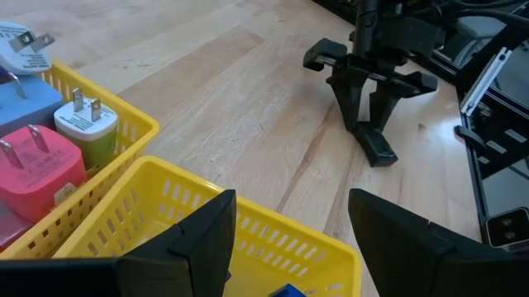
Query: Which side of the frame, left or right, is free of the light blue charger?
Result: right
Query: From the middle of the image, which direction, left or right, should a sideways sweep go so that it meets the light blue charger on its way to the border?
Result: left
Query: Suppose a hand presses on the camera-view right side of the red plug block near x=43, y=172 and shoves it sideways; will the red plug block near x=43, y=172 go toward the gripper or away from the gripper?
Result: away from the gripper
